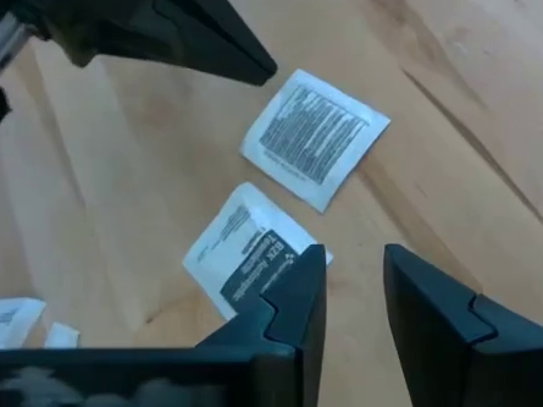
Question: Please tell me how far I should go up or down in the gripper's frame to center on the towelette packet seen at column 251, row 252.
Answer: down by 0.029 metres

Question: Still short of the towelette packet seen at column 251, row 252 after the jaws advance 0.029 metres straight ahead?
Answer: yes

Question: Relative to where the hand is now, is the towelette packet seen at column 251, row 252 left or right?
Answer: left

